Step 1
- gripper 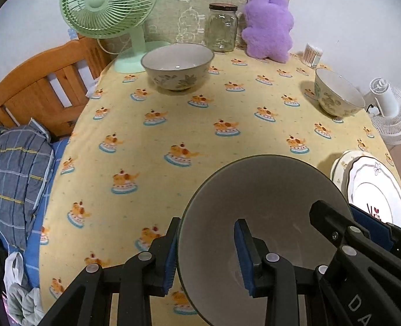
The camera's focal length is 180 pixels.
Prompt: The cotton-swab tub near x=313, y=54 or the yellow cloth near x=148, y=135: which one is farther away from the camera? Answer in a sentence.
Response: The cotton-swab tub is further away.

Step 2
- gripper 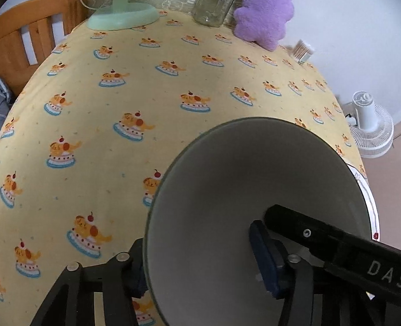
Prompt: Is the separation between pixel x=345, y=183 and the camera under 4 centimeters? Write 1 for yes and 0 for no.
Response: 0

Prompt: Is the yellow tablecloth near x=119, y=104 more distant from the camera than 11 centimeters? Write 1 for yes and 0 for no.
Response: 1

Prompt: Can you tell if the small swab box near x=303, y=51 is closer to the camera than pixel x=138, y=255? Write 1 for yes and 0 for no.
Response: 0

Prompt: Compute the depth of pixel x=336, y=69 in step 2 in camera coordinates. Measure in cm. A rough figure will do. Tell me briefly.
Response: 48 centimeters from the camera.

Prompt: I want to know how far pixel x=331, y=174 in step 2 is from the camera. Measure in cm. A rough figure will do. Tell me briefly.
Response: Roughly 9 centimeters.

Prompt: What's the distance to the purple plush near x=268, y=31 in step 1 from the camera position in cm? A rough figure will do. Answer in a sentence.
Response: It's 34 centimeters away.

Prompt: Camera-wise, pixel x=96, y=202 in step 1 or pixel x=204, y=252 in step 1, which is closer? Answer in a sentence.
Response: That would be pixel x=204, y=252 in step 1.

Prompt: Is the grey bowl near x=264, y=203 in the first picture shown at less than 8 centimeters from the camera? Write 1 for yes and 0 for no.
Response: 0

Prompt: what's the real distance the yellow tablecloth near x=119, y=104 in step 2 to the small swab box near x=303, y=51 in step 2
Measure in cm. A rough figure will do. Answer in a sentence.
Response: It's about 50 centimeters.

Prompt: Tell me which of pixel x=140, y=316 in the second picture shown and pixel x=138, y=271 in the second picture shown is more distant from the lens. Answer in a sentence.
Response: Pixel x=140, y=316 in the second picture shown is farther.

